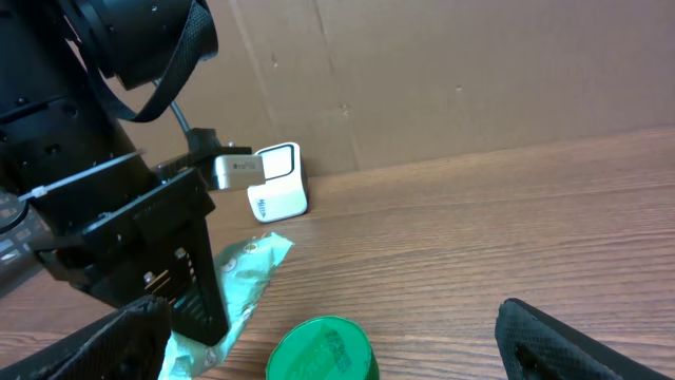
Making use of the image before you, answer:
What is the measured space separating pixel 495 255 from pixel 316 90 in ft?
1.307

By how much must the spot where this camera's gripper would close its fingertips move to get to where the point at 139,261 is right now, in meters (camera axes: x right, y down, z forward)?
(-0.095, 0.001, 0.071)

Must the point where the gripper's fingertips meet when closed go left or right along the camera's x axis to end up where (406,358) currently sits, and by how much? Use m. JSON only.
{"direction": "right", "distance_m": 0.060}

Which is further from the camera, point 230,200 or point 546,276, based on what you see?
point 230,200

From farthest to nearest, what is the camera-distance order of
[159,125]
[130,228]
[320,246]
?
[159,125], [320,246], [130,228]

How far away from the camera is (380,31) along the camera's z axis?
0.531 metres

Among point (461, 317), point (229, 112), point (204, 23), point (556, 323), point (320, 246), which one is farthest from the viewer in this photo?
point (229, 112)

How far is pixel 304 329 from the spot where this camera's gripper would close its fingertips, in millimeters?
148

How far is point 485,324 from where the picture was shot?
0.956 ft

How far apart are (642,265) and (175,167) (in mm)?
390

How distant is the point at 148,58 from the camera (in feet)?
0.592

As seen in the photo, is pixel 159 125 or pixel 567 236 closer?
pixel 567 236

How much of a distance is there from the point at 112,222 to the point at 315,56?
0.490 meters

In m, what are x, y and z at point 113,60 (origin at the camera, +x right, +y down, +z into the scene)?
(-0.113, -0.065, 0.173)

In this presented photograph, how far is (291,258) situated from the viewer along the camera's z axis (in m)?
0.456

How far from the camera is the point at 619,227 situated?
0.348 m

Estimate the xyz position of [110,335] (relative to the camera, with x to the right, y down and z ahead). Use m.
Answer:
(-0.047, 0.031, 0.071)

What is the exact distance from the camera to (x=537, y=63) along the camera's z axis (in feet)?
1.637

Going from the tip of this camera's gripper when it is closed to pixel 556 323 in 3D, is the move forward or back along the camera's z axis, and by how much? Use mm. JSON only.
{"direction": "back", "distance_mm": 21}

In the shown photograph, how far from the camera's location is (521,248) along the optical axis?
1.179ft

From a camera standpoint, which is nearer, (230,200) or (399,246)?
(399,246)

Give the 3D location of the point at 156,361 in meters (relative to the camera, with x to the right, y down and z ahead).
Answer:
(-0.047, 0.045, 0.089)

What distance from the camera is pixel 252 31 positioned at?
22.86 inches

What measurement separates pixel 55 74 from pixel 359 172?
1.690ft

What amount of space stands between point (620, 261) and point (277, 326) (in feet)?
1.091

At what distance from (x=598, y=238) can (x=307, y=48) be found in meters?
0.481

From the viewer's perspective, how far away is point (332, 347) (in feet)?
0.690
